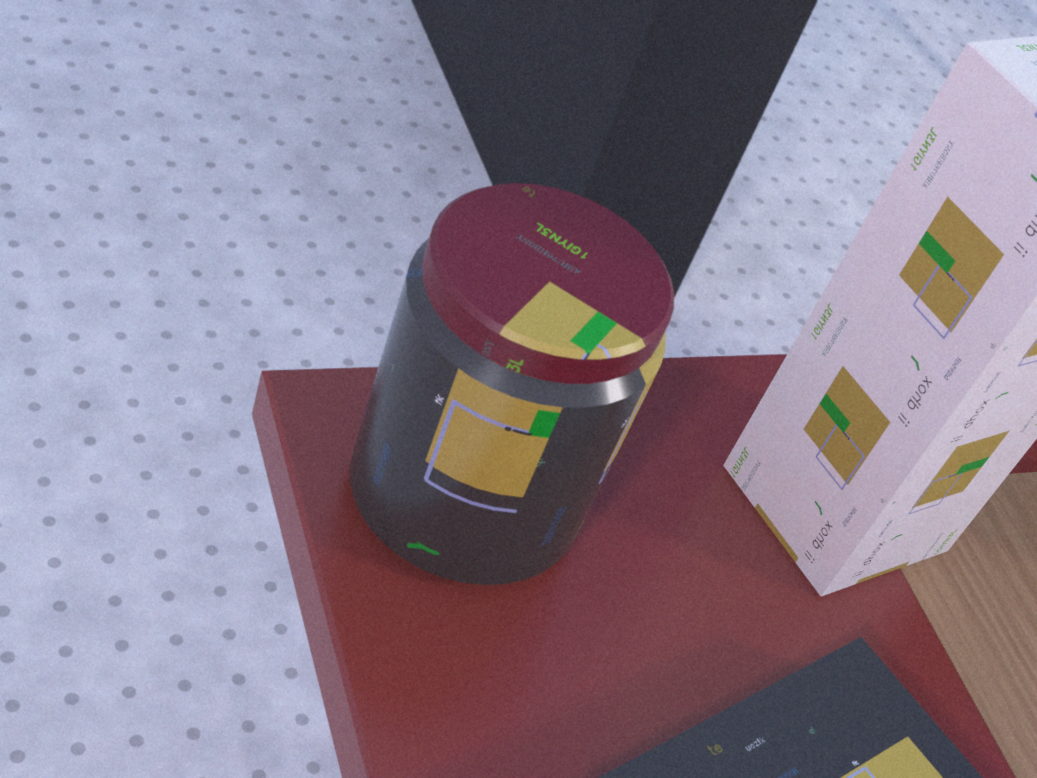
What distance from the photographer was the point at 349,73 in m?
1.90

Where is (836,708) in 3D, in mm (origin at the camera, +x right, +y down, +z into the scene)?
(109, 109, 499)

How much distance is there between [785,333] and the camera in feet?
5.84

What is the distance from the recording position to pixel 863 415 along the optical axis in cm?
52.6

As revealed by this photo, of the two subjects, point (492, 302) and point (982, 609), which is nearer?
point (492, 302)

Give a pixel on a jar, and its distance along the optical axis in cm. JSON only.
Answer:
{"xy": [508, 381], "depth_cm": 44.9}

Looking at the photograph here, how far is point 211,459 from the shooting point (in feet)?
4.58

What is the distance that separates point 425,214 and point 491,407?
1.31 m

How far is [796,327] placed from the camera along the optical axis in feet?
5.88

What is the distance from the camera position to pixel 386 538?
513 millimetres

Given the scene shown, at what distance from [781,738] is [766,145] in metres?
1.66

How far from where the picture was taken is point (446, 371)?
1.490 ft

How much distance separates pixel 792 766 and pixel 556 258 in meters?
0.18

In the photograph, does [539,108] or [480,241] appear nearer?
[480,241]

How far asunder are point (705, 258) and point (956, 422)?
4.445 feet

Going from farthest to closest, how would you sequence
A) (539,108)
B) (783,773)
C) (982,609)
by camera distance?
1. (539,108)
2. (982,609)
3. (783,773)

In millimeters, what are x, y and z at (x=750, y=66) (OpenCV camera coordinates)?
(241, -334, 1516)

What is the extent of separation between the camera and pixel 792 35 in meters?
1.50
